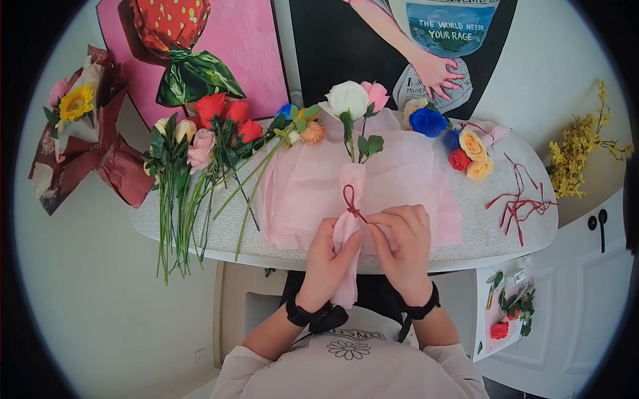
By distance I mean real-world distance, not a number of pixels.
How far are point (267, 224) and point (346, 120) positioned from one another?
21.0cm

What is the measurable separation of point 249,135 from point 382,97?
0.892 ft

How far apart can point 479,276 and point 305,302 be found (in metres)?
0.694

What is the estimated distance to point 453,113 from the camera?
1.450ft

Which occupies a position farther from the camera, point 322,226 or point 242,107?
point 242,107

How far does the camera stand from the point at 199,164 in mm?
364

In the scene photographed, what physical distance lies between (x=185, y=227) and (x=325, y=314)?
321 millimetres

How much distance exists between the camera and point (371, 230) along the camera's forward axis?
26.7 cm

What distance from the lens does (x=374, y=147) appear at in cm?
30.1

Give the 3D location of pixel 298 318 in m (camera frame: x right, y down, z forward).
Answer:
(-0.042, 0.172, 0.267)

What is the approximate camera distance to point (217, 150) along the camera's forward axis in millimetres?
372

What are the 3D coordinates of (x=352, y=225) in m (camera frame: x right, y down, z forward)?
(0.036, 0.031, 0.287)

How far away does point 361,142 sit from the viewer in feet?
0.965

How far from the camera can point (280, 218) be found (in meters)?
0.331

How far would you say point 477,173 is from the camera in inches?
13.86

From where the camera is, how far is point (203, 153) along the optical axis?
36.0 cm

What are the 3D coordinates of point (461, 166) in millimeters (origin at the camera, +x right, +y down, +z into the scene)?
(288, -79, 364)

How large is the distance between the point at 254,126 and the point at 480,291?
35.57 inches

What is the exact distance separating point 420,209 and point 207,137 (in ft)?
1.384

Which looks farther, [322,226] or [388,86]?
[388,86]
